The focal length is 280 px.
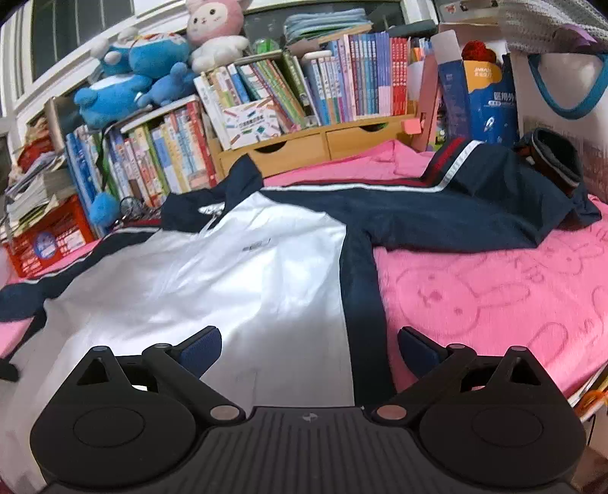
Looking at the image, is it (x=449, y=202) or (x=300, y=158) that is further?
(x=300, y=158)

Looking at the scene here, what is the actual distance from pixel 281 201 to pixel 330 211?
79 mm

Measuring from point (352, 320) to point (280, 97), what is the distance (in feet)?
1.970

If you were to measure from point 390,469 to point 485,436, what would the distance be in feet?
0.073

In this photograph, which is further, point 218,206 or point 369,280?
point 218,206

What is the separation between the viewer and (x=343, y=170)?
0.533 m

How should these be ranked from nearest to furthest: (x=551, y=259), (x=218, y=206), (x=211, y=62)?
1. (x=551, y=259)
2. (x=218, y=206)
3. (x=211, y=62)

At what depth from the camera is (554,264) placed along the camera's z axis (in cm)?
17.8

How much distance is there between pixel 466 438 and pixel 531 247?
238 millimetres

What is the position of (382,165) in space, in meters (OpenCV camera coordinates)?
(0.134, -0.180, 0.505)

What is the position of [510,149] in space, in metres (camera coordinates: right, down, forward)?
(0.230, -0.129, 0.252)

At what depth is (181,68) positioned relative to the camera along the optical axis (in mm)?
486

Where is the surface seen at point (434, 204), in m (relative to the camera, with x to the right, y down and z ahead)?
(0.139, -0.065, 0.299)

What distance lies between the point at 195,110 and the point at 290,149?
23.3cm

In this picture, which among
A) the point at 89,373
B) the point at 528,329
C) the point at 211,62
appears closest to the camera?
the point at 89,373

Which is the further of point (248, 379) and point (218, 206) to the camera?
point (218, 206)

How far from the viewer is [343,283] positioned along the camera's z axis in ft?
0.701

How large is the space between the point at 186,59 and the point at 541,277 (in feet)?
2.521

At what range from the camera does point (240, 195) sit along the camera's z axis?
395mm

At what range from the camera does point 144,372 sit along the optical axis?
7.6cm

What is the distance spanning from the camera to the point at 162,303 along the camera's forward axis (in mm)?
230

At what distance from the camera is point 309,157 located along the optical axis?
60.3cm

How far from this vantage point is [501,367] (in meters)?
0.068
